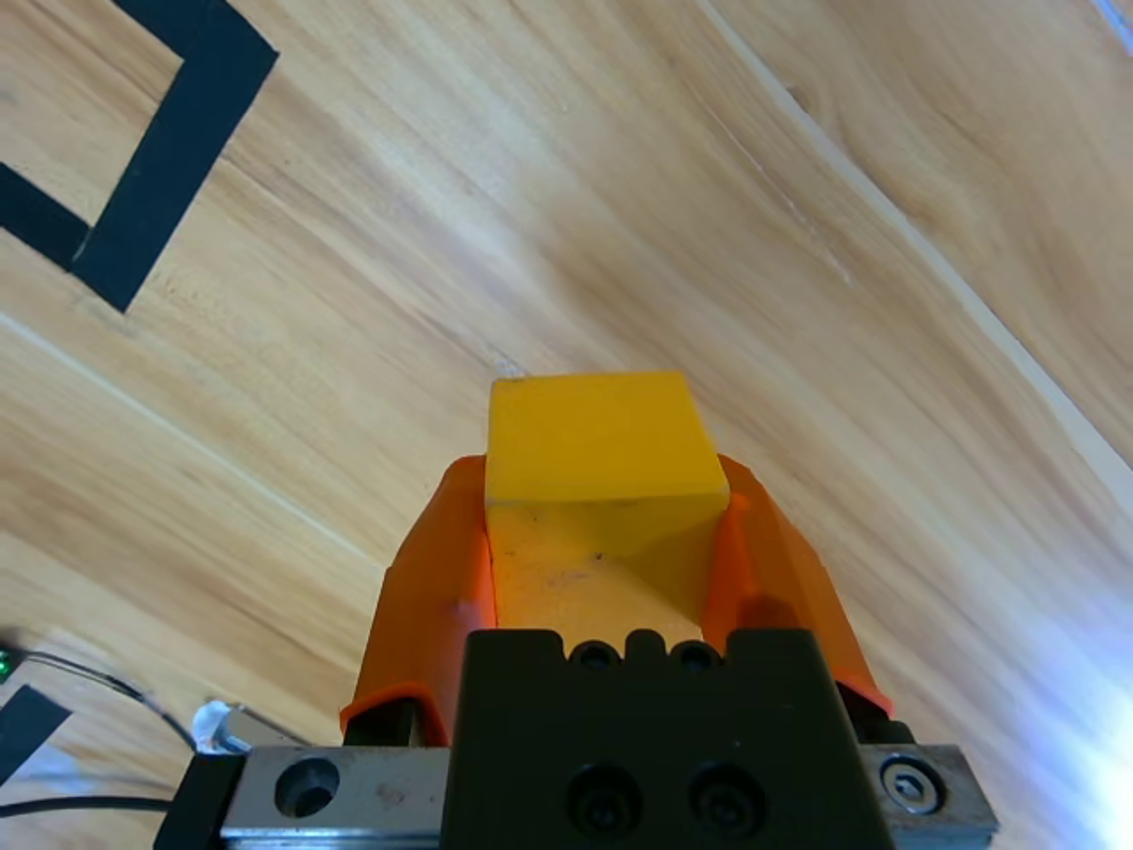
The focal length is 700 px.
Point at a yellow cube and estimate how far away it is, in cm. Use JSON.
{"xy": [608, 486], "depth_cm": 12.0}
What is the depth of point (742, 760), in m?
0.067
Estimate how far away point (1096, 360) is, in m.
0.224
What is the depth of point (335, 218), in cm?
21.3
